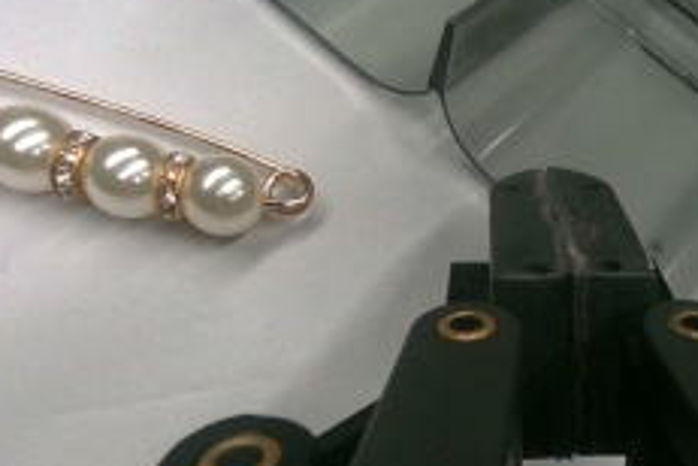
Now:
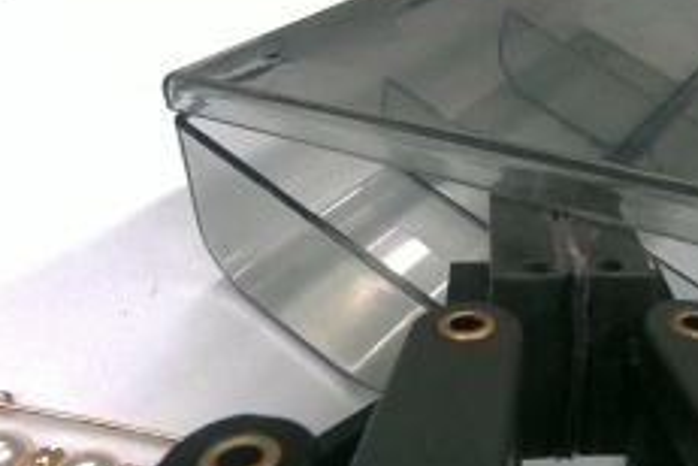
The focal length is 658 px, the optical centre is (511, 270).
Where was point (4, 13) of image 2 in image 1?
out of view
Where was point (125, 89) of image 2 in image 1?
out of view
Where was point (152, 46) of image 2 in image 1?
out of view
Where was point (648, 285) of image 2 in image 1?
on the gripper
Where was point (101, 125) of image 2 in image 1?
out of view
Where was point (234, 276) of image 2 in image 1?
out of view
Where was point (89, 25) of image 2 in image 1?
out of view
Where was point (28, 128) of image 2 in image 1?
out of view
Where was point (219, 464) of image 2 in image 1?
on the gripper
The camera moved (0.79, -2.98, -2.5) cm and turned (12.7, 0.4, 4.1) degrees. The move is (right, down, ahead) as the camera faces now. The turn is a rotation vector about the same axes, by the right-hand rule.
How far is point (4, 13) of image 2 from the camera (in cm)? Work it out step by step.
In image 1: out of view, so can't triangulate
Depth ≈ 19.3 cm
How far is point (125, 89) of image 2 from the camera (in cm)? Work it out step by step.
In image 1: out of view, so can't triangulate
Depth ≈ 18.6 cm
